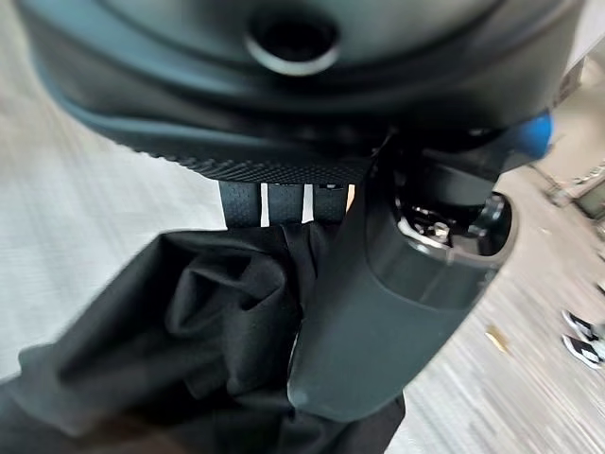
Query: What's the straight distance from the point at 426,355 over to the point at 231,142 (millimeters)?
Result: Approx. 64 millimeters
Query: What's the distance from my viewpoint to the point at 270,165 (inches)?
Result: Approx. 2.9 inches
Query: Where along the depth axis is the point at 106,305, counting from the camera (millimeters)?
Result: Approx. 92 millimeters
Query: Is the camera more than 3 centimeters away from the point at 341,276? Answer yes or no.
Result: Yes
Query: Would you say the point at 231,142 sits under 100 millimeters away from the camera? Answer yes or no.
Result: Yes
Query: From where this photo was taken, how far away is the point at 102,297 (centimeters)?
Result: Approx. 9.3 centimeters
